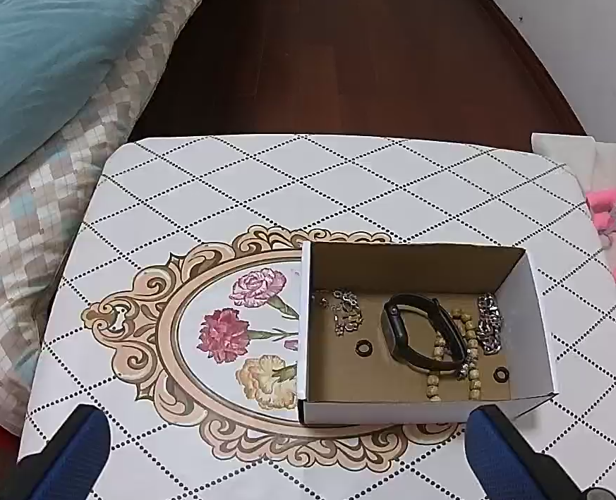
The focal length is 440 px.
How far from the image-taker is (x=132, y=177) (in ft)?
1.481

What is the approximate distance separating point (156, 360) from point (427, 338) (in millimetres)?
226

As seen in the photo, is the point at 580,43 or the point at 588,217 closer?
the point at 588,217

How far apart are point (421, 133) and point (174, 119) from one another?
0.709 m

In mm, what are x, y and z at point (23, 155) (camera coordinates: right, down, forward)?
(-331, -118, 422)

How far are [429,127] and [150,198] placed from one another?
95.1cm

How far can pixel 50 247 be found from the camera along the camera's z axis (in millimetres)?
421

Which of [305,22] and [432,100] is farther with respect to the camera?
[305,22]

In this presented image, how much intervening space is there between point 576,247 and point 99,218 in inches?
19.96

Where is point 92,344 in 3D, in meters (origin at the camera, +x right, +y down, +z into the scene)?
(-0.189, 0.081, 0.341)

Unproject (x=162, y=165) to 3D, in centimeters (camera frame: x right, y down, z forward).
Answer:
(-16.1, -9.7, 46.0)

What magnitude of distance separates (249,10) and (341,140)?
4.762 ft

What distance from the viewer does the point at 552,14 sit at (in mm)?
1140

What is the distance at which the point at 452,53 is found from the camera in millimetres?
1425

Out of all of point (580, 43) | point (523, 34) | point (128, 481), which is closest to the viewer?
point (128, 481)

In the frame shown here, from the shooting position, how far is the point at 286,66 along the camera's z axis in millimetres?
1338

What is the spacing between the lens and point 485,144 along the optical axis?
1.150 meters

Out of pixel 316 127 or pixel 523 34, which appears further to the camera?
pixel 523 34

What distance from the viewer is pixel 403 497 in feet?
0.903

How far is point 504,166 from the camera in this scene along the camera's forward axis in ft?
1.515

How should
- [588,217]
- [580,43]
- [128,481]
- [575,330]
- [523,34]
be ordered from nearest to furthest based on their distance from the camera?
[128,481]
[575,330]
[588,217]
[580,43]
[523,34]

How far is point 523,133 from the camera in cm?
119.0

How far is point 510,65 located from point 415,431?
1.550 metres
